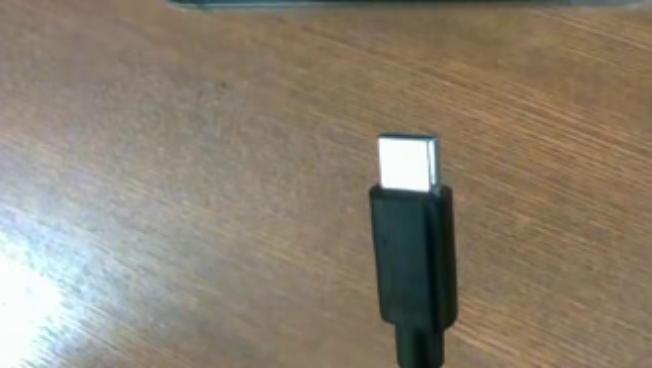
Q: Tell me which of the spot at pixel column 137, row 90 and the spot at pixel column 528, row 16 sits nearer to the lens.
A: The spot at pixel column 528, row 16.
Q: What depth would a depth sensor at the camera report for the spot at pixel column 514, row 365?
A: 26.0 cm.
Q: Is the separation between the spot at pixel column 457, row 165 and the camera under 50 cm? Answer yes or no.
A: Yes.
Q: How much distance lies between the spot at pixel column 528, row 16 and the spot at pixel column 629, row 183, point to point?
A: 8.9 cm.
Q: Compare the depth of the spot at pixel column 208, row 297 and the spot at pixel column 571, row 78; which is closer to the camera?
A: The spot at pixel column 571, row 78.
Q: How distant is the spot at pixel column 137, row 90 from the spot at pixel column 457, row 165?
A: 17.2 cm.
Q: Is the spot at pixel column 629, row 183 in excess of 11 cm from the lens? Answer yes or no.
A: Yes.
